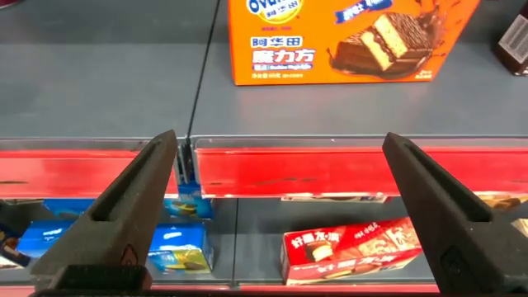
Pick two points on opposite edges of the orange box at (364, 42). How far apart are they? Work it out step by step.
True size ~ 17.2 cm
Edge pixels: (229, 42), (454, 42)
Apparent size = 454 - 229 = 225 px
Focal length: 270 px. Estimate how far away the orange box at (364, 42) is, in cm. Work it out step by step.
Depth = focal length * true size / apparent size = 270 * 17.2 / 225 = 20.6 cm
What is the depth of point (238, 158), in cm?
19.4
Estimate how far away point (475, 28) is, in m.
0.290
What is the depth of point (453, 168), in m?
0.204
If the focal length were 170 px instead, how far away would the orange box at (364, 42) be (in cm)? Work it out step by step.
Depth = focal length * true size / apparent size = 170 * 17.2 / 225 = 13.0 cm
